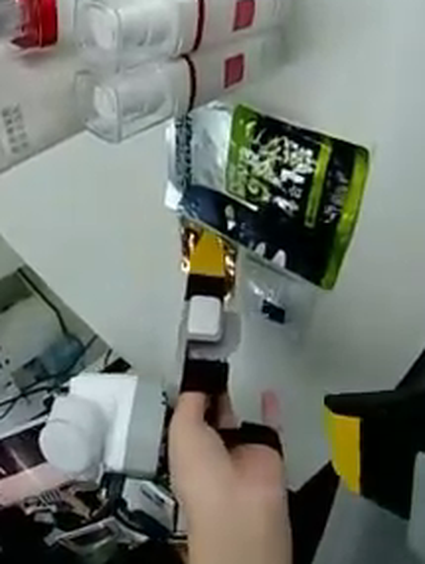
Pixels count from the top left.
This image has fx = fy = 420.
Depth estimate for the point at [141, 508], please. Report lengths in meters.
That's 0.743 meters.

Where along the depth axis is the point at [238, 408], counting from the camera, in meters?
Close to 0.503 meters.

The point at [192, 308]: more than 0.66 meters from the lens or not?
no

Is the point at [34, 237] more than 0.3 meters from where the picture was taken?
yes

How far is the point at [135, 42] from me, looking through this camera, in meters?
Roughly 0.126 meters from the viewpoint.

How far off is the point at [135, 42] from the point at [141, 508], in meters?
Looks like 0.831 meters.

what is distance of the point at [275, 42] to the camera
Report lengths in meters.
Its depth is about 0.187 meters.

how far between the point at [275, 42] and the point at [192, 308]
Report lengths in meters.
Somewhere around 0.166 meters.

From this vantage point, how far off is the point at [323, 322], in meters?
Around 0.312 meters.

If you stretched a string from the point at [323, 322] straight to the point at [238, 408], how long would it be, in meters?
Close to 0.234 meters.

